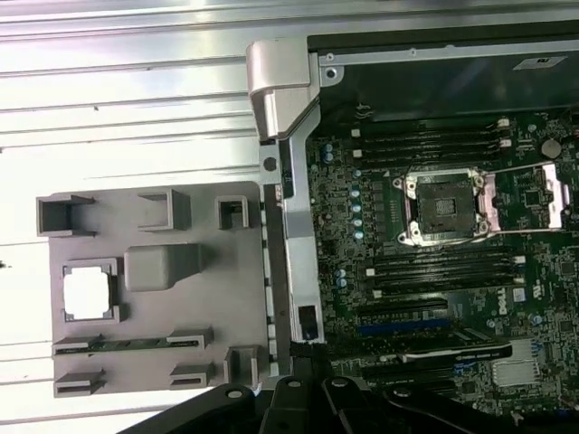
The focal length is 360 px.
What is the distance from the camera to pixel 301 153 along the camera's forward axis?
0.225 metres

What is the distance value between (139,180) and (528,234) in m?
0.407

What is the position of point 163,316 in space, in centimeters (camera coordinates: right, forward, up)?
(-12.7, 36.4, -9.6)

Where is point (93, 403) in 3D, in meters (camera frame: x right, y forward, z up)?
(-0.200, 0.365, -0.187)

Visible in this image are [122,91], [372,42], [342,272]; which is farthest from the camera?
[122,91]

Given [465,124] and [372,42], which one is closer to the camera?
[372,42]

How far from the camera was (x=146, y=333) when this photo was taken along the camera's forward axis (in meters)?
0.363

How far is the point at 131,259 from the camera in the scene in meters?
0.229

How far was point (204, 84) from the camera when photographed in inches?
14.97

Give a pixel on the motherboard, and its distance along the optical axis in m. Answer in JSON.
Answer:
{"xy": [425, 297], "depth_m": 0.358}

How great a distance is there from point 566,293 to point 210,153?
0.393 meters

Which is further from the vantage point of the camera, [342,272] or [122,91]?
[122,91]

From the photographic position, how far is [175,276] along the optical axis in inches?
9.93

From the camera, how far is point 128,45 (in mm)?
380

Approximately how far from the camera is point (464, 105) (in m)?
0.336

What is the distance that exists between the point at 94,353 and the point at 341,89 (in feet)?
1.075

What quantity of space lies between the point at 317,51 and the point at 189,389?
0.335m

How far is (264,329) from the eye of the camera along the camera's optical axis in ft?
1.205
